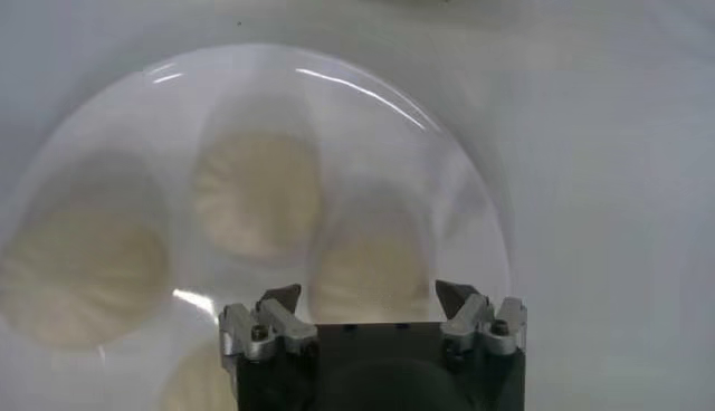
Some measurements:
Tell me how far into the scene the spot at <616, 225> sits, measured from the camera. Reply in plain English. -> About 286mm from the camera.
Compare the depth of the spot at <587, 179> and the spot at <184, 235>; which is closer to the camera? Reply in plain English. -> It looks like the spot at <184, 235> is nearer.
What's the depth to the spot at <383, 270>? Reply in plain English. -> Estimated at 271mm.
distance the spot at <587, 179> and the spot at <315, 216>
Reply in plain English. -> Around 211mm, point to point.
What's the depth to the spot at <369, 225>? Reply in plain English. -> I'd say 257mm.
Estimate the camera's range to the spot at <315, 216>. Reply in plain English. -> Close to 253mm.
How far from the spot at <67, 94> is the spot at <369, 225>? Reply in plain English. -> It's about 221mm.
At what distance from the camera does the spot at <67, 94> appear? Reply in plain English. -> 244mm or so.
